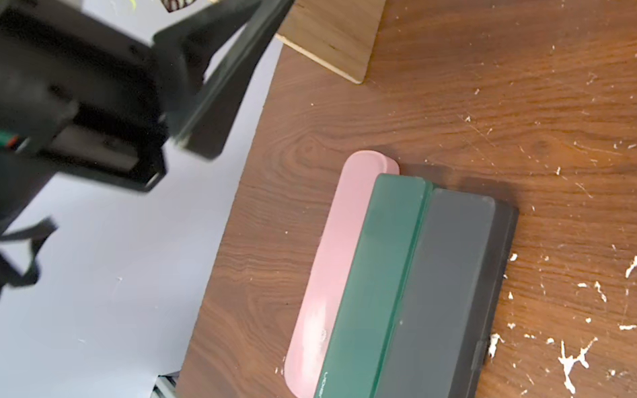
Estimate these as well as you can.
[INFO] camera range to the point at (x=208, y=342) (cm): 69
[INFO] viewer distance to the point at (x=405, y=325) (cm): 34
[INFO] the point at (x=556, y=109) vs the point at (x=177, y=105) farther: point at (x=556, y=109)
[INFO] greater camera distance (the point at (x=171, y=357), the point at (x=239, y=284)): point at (x=171, y=357)
